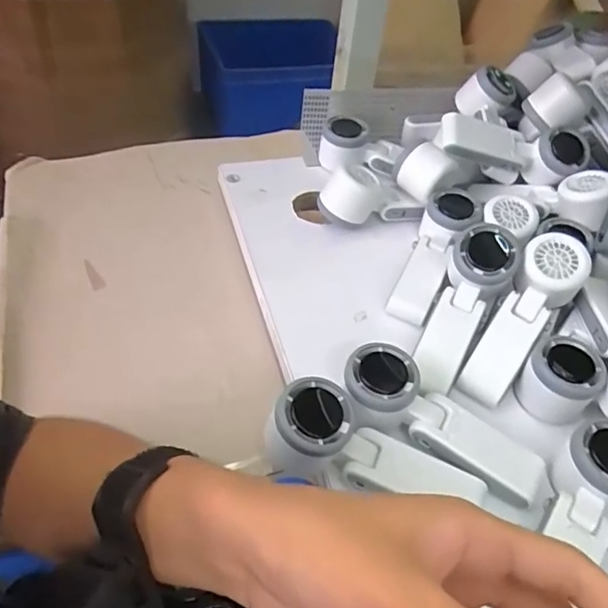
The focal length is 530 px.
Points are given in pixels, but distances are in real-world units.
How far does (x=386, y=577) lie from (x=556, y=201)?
1.699 ft

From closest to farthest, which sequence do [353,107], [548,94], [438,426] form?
[438,426], [548,94], [353,107]

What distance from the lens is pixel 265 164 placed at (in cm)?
67.0

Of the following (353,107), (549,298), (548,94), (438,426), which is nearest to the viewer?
(438,426)

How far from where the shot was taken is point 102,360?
66.1 cm

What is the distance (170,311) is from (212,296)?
0.056m

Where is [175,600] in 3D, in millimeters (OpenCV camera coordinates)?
(-82, 189, 344)

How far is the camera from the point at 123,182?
0.715m

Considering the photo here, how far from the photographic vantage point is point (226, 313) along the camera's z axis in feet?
2.087

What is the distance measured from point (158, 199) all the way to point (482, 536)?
2.014 feet

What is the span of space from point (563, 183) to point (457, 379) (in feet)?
0.891

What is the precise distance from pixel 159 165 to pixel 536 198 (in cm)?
48.3

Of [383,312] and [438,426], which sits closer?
[438,426]

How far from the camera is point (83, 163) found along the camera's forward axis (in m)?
0.712

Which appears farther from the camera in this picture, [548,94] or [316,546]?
[548,94]

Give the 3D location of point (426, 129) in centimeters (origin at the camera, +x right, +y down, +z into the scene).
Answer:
(16.2, -23.0, 69.1)

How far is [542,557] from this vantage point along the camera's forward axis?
7.76 inches

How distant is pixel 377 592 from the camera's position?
174 millimetres

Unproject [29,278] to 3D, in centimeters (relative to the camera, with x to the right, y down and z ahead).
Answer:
(-30.7, -2.9, 60.2)

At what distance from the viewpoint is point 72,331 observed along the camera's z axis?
25.32 inches

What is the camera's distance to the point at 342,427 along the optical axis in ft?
1.244

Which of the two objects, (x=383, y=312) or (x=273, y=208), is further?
(x=273, y=208)

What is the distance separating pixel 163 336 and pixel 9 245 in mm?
195
